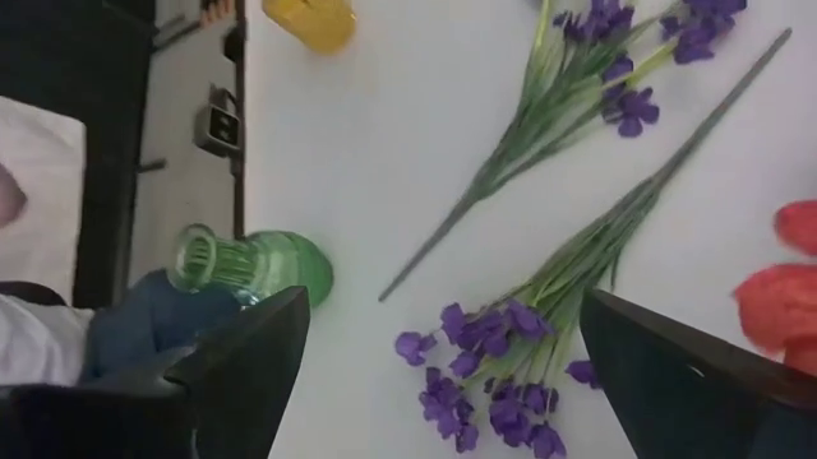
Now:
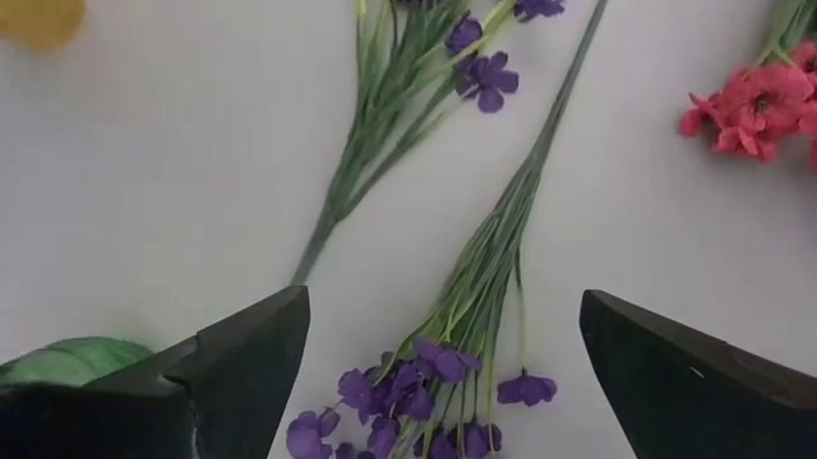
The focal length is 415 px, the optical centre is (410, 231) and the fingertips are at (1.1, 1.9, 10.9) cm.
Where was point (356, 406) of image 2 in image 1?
[450, 333]
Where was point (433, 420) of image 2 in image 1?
[505, 367]
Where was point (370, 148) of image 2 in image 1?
[518, 150]
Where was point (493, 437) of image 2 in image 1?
[551, 398]
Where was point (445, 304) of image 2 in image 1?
[540, 279]
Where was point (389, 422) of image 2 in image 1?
[471, 355]
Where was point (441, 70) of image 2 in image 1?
[588, 97]
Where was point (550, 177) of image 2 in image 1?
[667, 201]
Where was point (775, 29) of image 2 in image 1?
out of view
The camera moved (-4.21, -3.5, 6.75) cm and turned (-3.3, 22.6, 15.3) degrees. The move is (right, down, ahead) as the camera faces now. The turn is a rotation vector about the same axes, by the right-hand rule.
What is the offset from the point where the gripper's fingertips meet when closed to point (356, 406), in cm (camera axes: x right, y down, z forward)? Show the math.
Match in image 1: (450, 333)
Lens distortion: small
Corrected for the turn = (450, 333) rotated by (3.3, -22.6, -15.3) degrees = (308, 318)
Disparity in y = 318 − 406 = -88 px
Pixels from centre = 318 − 231 = 87 px
Depth = (focal length × move down − pixels from centre × move ahead) / disparity = (415 × (-3.5) − 87 × 6.75) / (-88) = (-1452.5 − 587.25) / (-88) = -2039.75 / (-88) = 23.2 cm
Right of the camera = (x − centre x) × depth / focal length = (356 − 410) × 23.2 / 415 = -3.0 cm
Down from the camera = (y − centre y) × depth / focal length = (406 − 231) × 23.2 / 415 = 9.8 cm
From the fingertips = (right, down, depth) − fingertips = (-3.0, 9.8, 23.2) − (1.1, 1.9, 10.9) = (-4.1, 7.9, 12.3) cm
Would closing now pinch that exact spot? no
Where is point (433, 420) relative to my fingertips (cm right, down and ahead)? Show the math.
Match in image 1: (505, 367)
Lens distortion: small
Corrected for the turn = (505, 367) rotated by (3.3, -22.6, -15.3) degrees = (369, 331)
Disparity in y = 331 − 420 = -89 px
Pixels from centre = 331 − 231 = 100 px
Depth = (focal length × move down − pixels from centre × move ahead) / disparity = (415 × (-3.5) − 100 × 6.75) / (-89) = (-1452.5 − 675) / (-89) = -2127.5 / (-89) = 23.9 cm
Right of the camera = (x − centre x) × depth / focal length = (433 − 410) × 23.9 / 415 = 1.3 cm
Down from the camera = (y − centre y) × depth / focal length = (420 − 231) × 23.9 / 415 = 10.9 cm
From the fingertips = (right, down, depth) − fingertips = (1.3, 10.9, 23.9) − (1.1, 1.9, 10.9) = (0.2, 9.0, 13.0) cm
Would closing now pinch that exact spot? no
